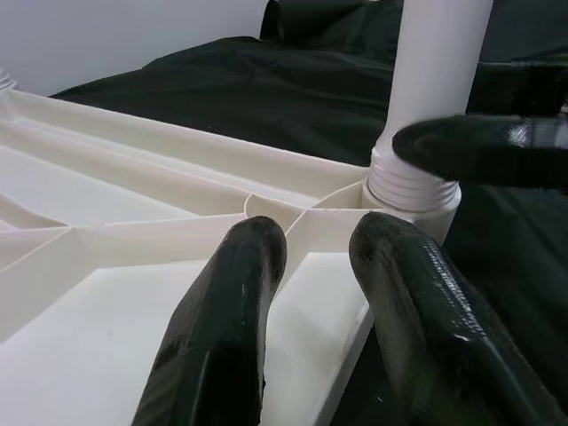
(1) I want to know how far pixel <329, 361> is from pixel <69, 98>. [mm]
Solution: Straight line: 464 mm.
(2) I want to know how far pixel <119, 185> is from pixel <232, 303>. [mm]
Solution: Straight line: 231 mm.
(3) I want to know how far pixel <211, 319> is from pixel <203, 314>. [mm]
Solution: Straight line: 2 mm.
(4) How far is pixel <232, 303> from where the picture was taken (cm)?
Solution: Roughly 6.1 cm.
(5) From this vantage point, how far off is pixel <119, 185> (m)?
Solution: Roughly 0.260 m from the viewpoint.
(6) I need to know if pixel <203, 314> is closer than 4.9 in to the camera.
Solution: Yes.
